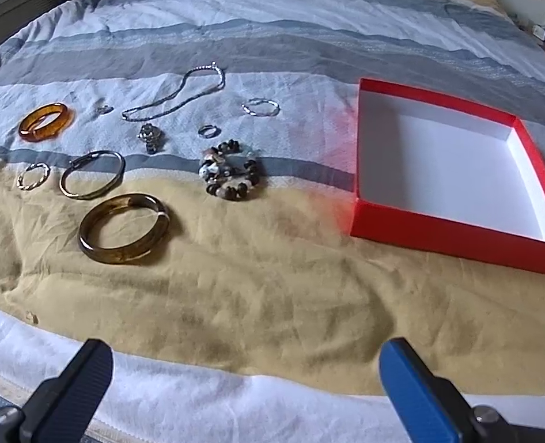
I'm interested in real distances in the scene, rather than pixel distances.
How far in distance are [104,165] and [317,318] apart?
253 mm

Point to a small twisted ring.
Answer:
(33, 175)

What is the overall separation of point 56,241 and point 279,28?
0.520 m

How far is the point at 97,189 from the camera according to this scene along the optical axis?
0.991 ft

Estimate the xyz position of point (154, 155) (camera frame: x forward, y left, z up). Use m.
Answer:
(0.329, 0.115, 0.065)

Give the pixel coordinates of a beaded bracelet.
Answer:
(229, 172)

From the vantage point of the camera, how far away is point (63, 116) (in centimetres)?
37.8

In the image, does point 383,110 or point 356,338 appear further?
point 383,110

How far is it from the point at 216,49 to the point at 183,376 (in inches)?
19.15

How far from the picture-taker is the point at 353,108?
1.280 ft

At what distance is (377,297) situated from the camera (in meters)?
0.222

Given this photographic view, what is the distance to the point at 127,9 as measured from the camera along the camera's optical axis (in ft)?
2.607

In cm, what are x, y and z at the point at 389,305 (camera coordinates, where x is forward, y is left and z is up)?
(22.0, -7.7, -5.4)

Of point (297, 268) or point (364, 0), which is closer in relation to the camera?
point (297, 268)

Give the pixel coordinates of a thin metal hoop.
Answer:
(93, 182)

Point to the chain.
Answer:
[175, 98]

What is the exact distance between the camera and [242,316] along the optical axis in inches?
8.47

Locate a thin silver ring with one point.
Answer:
[261, 106]

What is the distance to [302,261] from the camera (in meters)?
0.240

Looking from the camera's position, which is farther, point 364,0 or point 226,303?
point 364,0

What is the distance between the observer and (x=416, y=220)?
233 mm

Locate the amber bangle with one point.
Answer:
(46, 121)

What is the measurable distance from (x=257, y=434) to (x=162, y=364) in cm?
7.0
